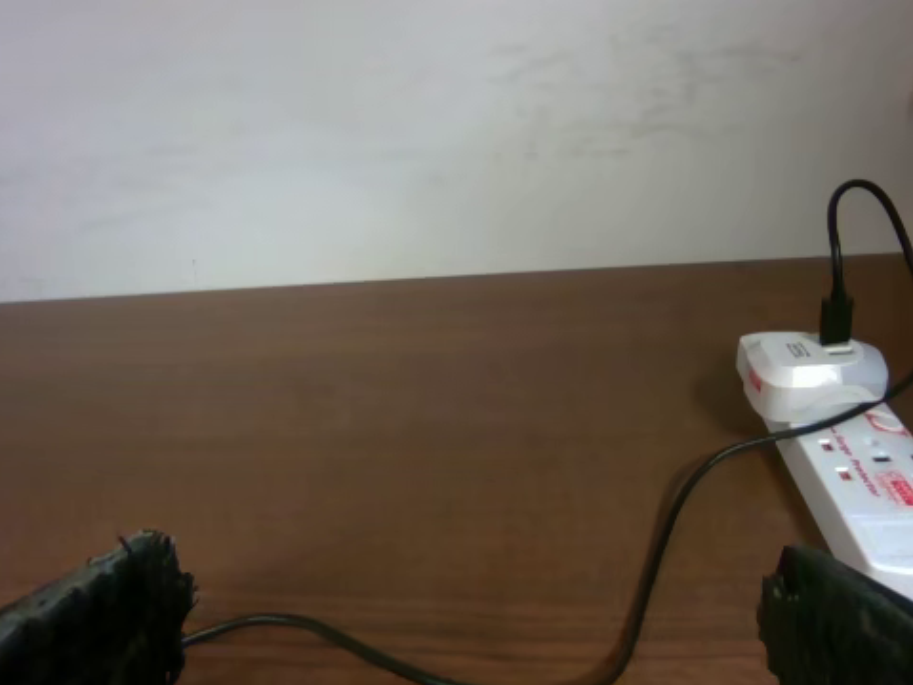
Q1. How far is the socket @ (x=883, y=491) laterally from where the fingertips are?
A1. right 7.6 inches

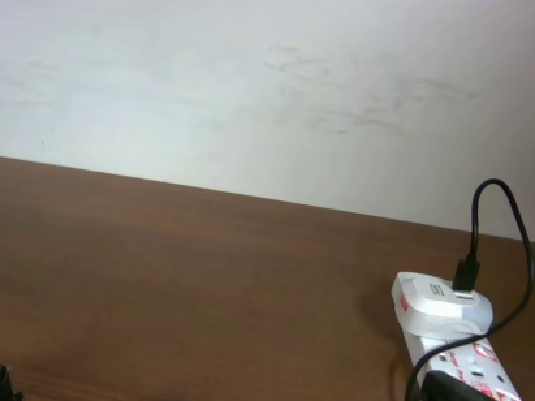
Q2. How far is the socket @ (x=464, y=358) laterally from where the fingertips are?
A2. right 7.6 inches

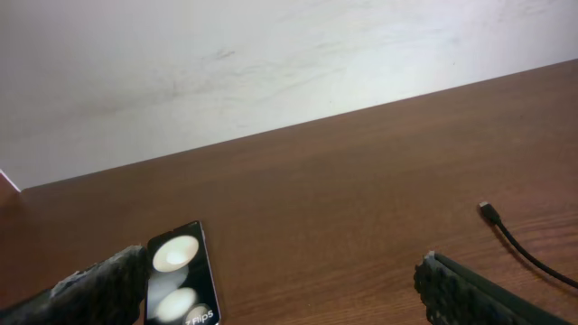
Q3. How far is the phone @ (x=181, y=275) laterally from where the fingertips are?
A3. left 4.7 inches

